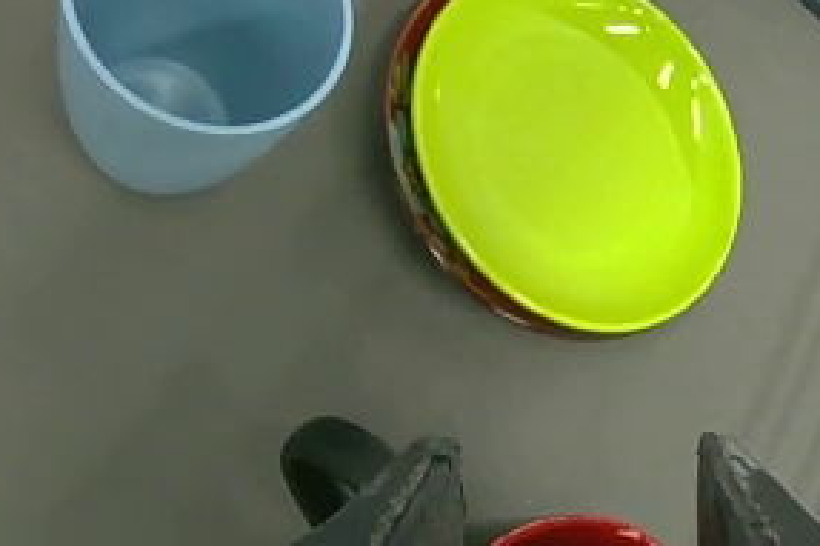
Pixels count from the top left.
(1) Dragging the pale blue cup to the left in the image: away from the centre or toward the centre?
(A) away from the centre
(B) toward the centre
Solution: A
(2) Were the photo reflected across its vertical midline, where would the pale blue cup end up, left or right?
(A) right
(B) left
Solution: A
